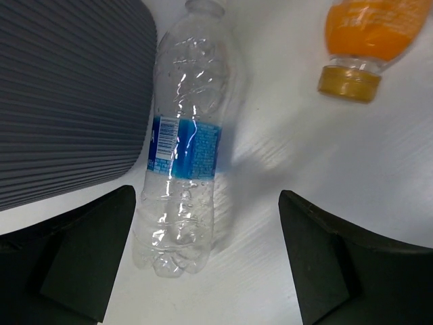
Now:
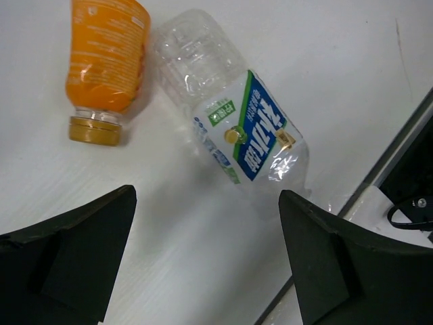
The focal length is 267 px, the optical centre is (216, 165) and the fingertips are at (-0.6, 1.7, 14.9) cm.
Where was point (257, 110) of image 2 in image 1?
out of view
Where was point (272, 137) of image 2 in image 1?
out of view
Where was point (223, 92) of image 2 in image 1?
out of view
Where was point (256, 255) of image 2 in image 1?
out of view
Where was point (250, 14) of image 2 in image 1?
out of view
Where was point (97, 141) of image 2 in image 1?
[352, 95]
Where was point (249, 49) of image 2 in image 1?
out of view
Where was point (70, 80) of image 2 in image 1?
[348, 21]
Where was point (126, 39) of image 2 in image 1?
out of view
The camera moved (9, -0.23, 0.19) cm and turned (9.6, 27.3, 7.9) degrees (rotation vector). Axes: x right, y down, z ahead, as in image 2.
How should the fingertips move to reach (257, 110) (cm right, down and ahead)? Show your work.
In image 1: out of view, so can't triangulate
Depth by eye ≈ 20.4 cm
Right of the camera = (x - centre x) · depth / focal length = (257 - 216) · 20.4 / 267 = 3.1 cm
Down from the camera = (y - centre y) · depth / focal length = (110 - 165) · 20.4 / 267 = -4.2 cm
Offset = (right, down, depth) - fingertips = (3.1, -4.2, 20.4) - (-0.6, 1.7, 14.9) = (3.7, -5.9, 5.5) cm
Between the fingers? no
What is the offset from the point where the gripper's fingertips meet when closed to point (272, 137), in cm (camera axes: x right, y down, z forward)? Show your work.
In image 1: out of view, so can't triangulate
Depth by eye ≈ 20.2 cm
Right of the camera = (x - centre x) · depth / focal length = (272 - 216) · 20.2 / 267 = 4.2 cm
Down from the camera = (y - centre y) · depth / focal length = (137 - 165) · 20.2 / 267 = -2.1 cm
Offset = (right, down, depth) - fingertips = (4.2, -2.1, 20.2) - (-0.6, 1.7, 14.9) = (4.8, -3.8, 5.3) cm
Between the fingers? no
